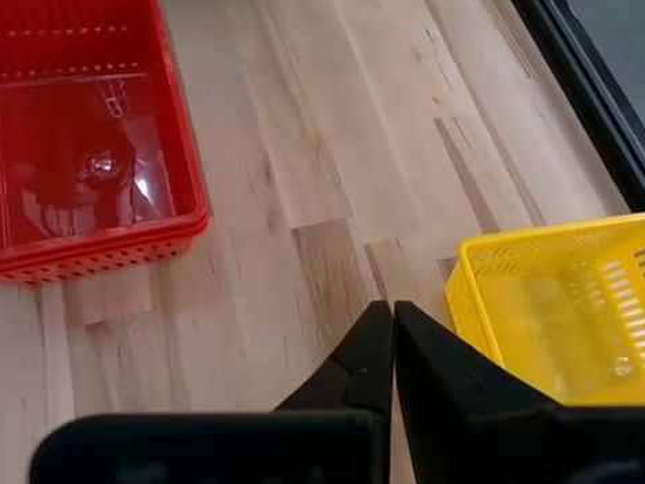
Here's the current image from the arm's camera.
Please tell me the depth of the red basket at (45, 134) as seen from the camera. Measure in centimetres. Return JSON. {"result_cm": 27.5}
I want to know how far the spot at pixel (551, 334) is from the red basket at (45, 134). Measure in centimetres. Return JSON. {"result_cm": 34.6}
What's the distance to the spot at pixel (551, 334) from the camera position, in centimetres? Return JSON. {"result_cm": 29.3}
The spot at pixel (501, 107) vs the spot at pixel (64, 100), which is nearer the lens? Return JSON. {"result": "spot at pixel (64, 100)"}
The spot at pixel (521, 93) closer than the spot at pixel (32, 325)? Return JSON. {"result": false}
From the camera's point of view, is the spot at pixel (423, 304) or the spot at pixel (507, 104) farther away? Return JSON. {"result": "spot at pixel (507, 104)"}
Estimate the real-world distance between the spot at pixel (64, 100) and the spot at pixel (423, 304). Measure in centimetres. Return JSON. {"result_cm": 25.8}
